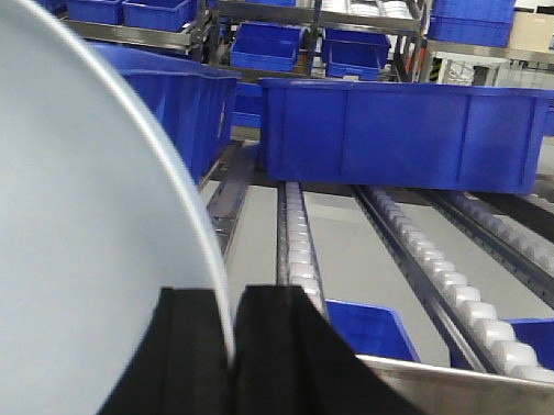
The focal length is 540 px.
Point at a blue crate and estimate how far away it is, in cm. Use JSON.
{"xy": [414, 135], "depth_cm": 86.2}
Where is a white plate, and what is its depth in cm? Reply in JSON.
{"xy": [41, 210], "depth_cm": 14.9}
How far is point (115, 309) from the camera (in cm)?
14.4
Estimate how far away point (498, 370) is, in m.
0.373
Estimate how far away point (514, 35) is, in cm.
277.7
